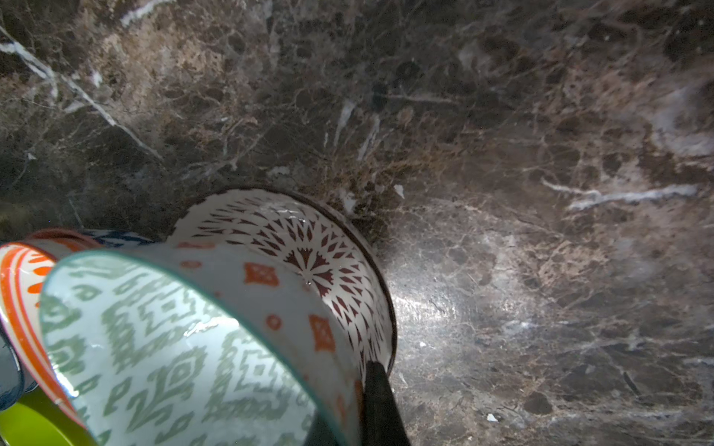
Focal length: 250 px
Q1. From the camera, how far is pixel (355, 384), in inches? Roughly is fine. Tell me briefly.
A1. Measured from the camera, pixel (355, 384) is 3 in away.

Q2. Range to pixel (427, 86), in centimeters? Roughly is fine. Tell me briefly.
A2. From the viewpoint of this photo, pixel (427, 86) is 12 cm away.

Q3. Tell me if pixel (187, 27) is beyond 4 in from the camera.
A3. yes

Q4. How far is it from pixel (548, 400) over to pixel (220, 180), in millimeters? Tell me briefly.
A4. In the real scene, pixel (548, 400) and pixel (220, 180) are separated by 248 mm, point to point.

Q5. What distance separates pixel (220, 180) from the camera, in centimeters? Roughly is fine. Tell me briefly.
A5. From where the picture was taken, pixel (220, 180) is about 17 cm away.

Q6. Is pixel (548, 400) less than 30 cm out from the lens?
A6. yes

